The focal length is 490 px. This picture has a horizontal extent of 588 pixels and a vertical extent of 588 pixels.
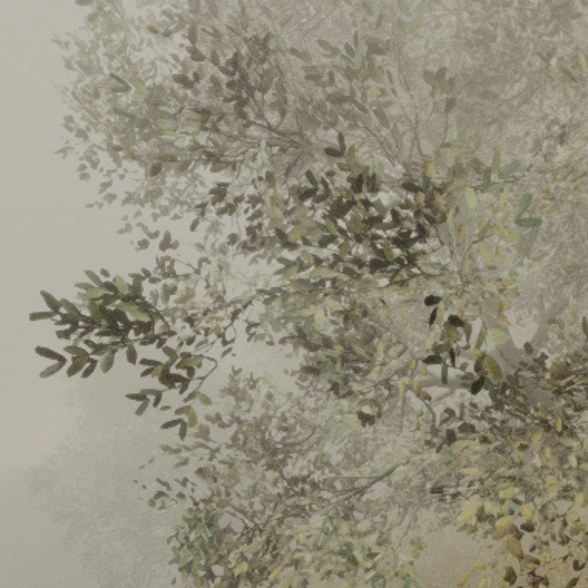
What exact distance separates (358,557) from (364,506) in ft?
3.58

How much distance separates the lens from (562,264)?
8.31 m

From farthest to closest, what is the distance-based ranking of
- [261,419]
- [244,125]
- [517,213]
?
[261,419] → [244,125] → [517,213]

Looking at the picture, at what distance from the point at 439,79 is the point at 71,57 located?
5.61 metres

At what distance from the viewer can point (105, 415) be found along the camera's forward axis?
32724mm

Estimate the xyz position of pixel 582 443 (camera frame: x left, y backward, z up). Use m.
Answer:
(-3.25, -5.33, -1.67)

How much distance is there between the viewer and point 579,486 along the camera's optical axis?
15.1ft

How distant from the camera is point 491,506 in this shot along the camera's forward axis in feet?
15.7

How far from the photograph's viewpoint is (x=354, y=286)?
5.00 metres

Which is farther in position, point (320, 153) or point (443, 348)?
point (320, 153)

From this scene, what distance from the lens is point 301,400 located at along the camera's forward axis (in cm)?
1084

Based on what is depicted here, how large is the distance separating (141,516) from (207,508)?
84.1 ft

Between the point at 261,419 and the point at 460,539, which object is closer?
the point at 261,419

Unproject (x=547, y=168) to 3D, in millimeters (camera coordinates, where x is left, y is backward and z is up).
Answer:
(-2437, -4403, 1209)

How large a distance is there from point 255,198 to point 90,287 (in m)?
1.98

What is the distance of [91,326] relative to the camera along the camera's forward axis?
164 inches

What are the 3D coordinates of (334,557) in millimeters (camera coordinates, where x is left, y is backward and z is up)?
(-566, -6706, -3393)

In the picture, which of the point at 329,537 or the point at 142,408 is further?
the point at 329,537

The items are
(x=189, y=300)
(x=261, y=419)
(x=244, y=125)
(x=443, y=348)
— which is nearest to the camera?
(x=443, y=348)

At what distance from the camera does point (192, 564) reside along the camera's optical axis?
843cm

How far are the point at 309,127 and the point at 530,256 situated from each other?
5.27 metres
